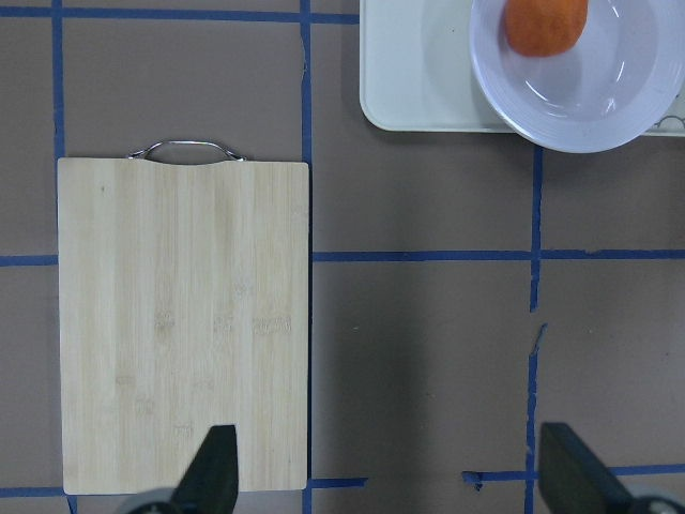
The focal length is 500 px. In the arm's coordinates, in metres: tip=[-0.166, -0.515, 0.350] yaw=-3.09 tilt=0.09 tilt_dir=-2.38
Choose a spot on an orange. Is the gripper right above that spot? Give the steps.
Orange: at (543, 27)
Going straight down, the gripper lands at: (335, 297)
Gap right in the picture ≈ 0.193 m
Gap up in the picture ≈ 0.255 m
Picture right, in the arm's axes = (cos(yaw), sin(yaw)) = (cos(-3.09), sin(-3.09)) = (-0.999, -0.052)
Picture up, in the arm's axes = (-sin(yaw), cos(yaw)) = (0.052, -0.999)
Move = gap right · picture right + gap up · picture up = 0.193 · (-0.999, -0.052) + 0.255 · (0.052, -0.999) = (-0.180, -0.265) m
New position = tip + move = (-0.166, -0.515) + (-0.180, -0.265) = (-0.346, -0.780) m
Length of the move = √((-0.180)² + (-0.265)²) = 0.320 m
Lined up (within 0.02 m)? 0.320 ≥ 0.02, so no
